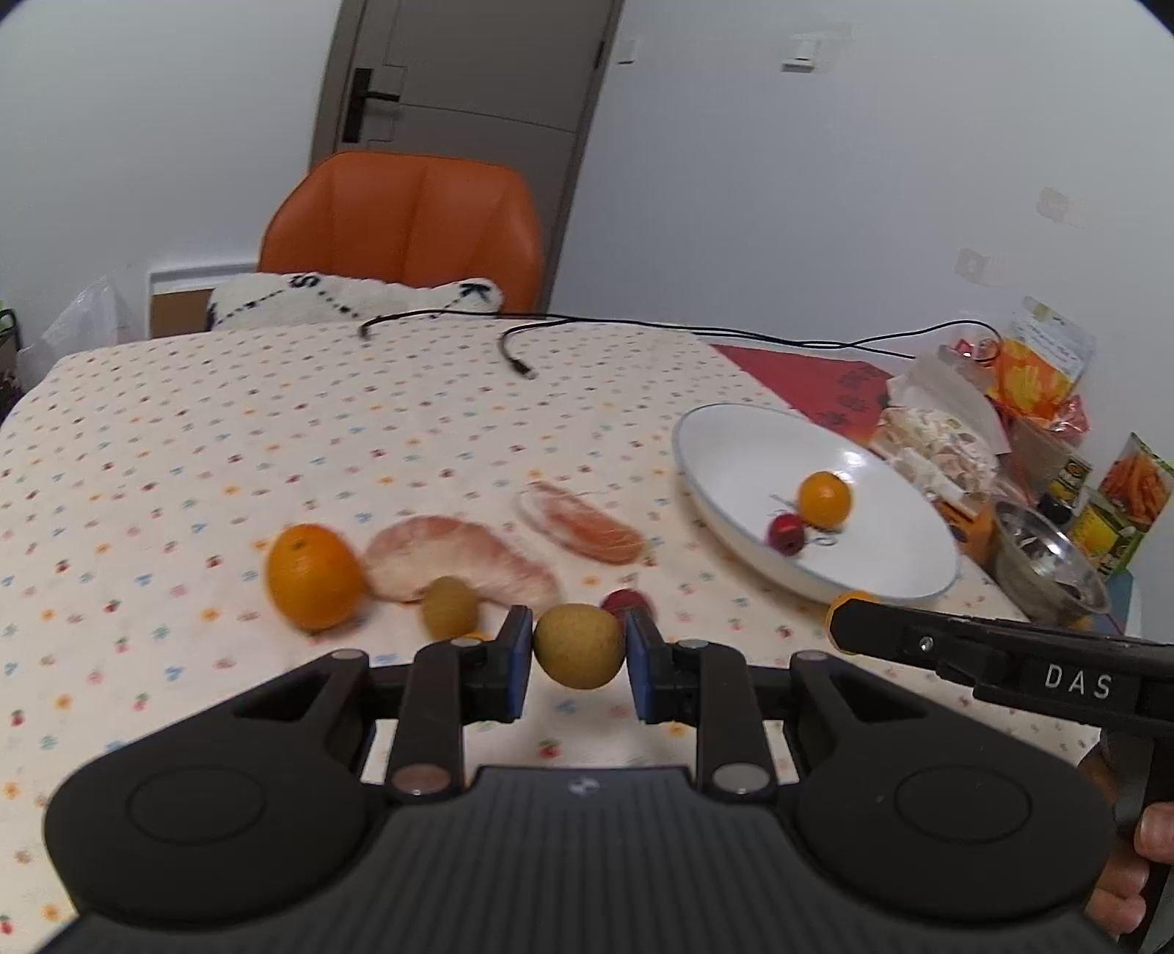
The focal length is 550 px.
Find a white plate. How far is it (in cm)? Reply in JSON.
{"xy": [734, 441], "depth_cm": 37.7}
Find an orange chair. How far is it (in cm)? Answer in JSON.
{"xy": [404, 221], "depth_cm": 81.1}
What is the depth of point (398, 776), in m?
0.060
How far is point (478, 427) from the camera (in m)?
0.355
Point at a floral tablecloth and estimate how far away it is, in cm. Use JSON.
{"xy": [221, 441], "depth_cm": 27.8}
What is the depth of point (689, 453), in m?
0.328
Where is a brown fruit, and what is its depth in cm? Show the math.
Pixel: (578, 646)
Endpoints: (578, 604), (578, 690)
Size in pixels = 690 - 604 = 86 px
Physical size ≈ 2.3 cm
Depth = focal length · physical size / size in pixels = 550 · 2.3 / 86 = 14.7 cm
